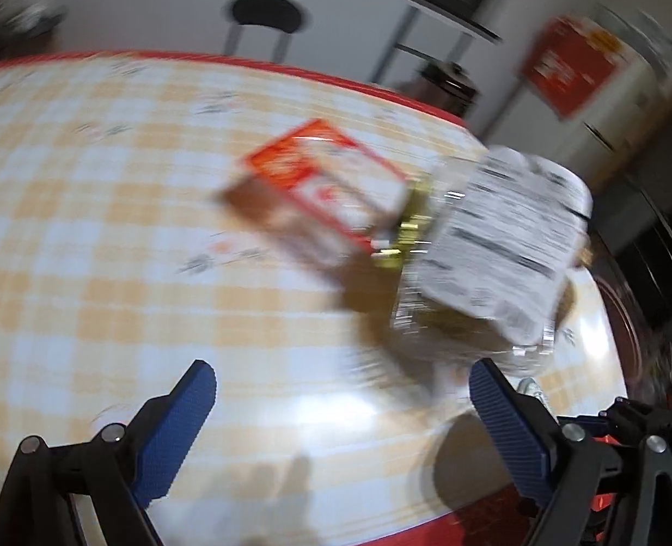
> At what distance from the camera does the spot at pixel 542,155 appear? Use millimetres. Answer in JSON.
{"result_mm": 1413}
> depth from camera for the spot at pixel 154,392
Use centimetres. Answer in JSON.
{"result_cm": 18.3}
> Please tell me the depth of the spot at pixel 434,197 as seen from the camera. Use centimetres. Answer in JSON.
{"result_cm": 26.6}
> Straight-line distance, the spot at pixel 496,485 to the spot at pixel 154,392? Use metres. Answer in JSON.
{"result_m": 0.278}
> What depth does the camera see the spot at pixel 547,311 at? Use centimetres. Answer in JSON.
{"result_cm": 20.0}
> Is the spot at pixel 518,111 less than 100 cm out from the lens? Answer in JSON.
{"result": false}
